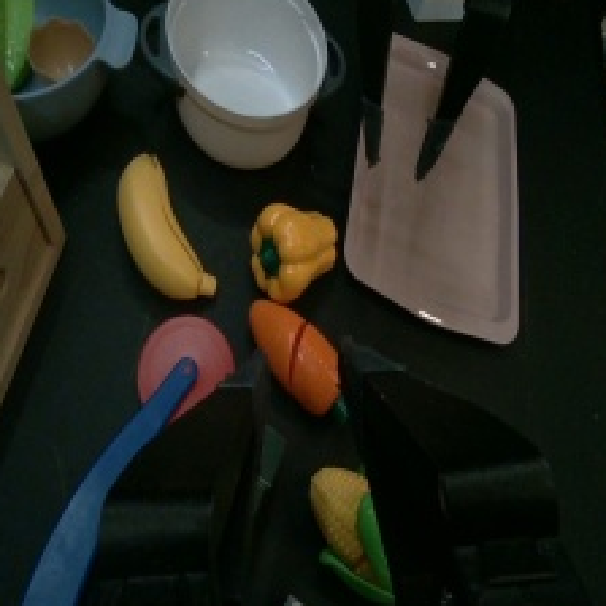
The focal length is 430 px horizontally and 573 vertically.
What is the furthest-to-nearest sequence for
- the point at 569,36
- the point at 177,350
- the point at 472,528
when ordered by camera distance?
the point at 569,36 > the point at 177,350 > the point at 472,528

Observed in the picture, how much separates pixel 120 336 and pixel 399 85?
296 millimetres

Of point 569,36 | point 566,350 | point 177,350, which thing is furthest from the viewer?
point 569,36

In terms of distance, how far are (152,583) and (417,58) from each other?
428 millimetres

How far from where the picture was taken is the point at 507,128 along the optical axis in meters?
0.412

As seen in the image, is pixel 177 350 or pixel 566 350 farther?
pixel 566 350

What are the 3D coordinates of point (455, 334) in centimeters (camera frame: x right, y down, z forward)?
(11.9, 1.8, 33.3)

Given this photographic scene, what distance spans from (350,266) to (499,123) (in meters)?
0.215

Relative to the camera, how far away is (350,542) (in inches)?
9.13

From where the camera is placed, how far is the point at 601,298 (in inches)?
14.96

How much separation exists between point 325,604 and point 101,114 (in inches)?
11.83

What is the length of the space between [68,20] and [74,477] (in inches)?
9.31

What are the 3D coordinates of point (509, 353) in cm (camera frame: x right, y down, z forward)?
(16.5, 3.0, 34.0)

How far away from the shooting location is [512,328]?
339mm

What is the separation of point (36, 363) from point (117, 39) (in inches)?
6.59

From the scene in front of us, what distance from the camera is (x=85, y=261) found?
0.280 m

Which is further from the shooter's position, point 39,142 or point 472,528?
point 39,142

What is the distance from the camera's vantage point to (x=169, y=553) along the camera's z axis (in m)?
0.069

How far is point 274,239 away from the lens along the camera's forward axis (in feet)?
0.921

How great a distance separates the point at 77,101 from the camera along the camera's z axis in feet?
0.888

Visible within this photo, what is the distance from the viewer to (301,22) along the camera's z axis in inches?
13.50

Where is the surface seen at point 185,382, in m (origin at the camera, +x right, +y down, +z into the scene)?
(-0.071, 0.036, 0.254)

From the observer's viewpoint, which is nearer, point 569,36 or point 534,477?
point 534,477
